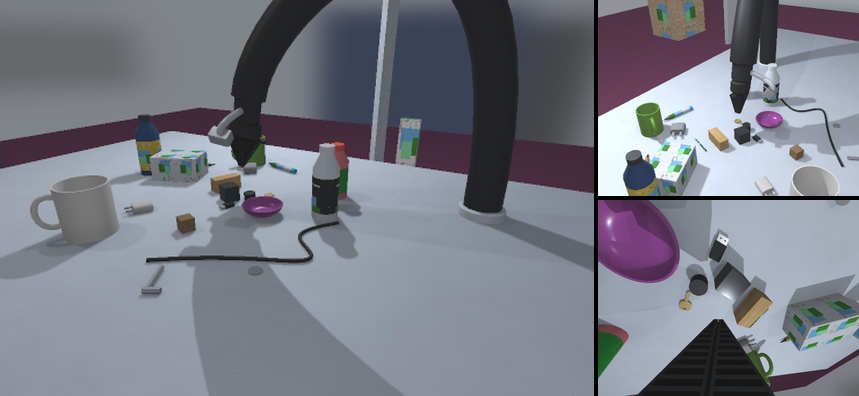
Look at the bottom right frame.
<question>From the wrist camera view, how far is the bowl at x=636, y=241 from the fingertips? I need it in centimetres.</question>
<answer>13.5 centimetres</answer>
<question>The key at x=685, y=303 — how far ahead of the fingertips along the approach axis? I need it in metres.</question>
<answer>0.064 metres</answer>
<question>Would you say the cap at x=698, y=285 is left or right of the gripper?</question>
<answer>left</answer>
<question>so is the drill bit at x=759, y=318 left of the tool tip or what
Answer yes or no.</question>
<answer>no</answer>
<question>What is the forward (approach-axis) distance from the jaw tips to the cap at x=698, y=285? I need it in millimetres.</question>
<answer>50 millimetres</answer>
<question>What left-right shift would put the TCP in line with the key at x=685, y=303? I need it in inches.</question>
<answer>left: 2.5 inches</answer>
